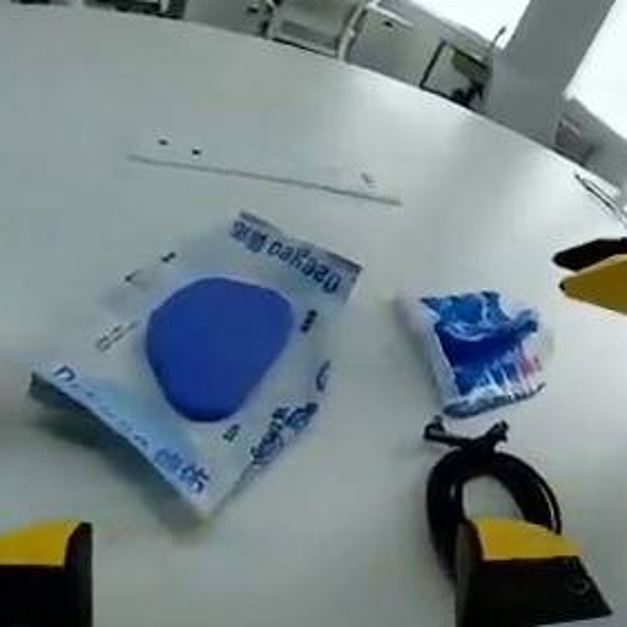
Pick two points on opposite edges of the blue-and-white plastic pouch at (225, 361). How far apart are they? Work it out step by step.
Actual size: about 13.2 cm
Endpoints: (139, 272), (296, 434)
Size in pixels = sqrt((296 - 139)^2 + (434 - 272)^2) = 226 px
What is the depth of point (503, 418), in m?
0.32
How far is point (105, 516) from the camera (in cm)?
18.8
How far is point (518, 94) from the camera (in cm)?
125.3
